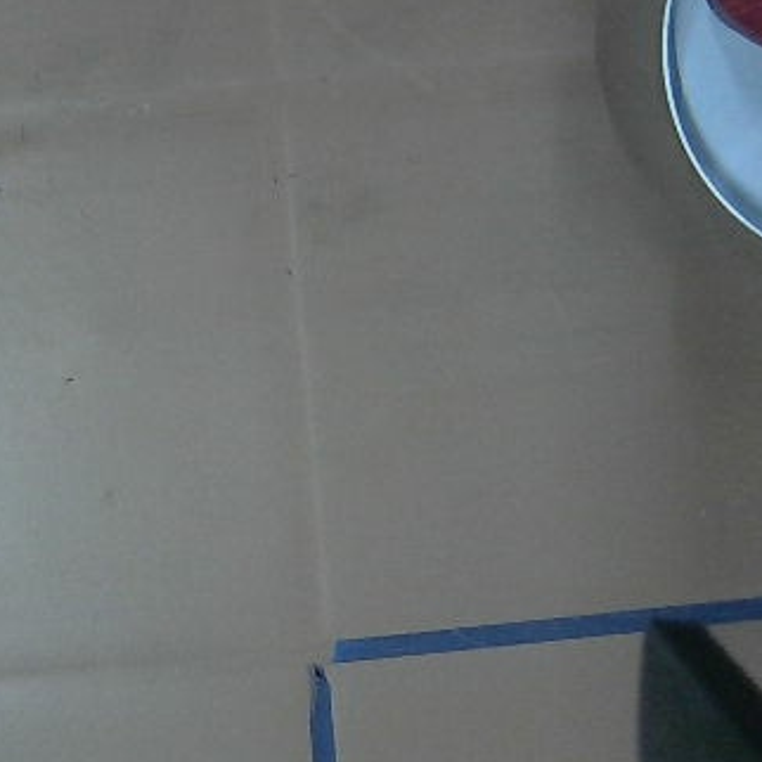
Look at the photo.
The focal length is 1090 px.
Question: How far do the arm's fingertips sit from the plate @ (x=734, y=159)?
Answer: 0.353 metres

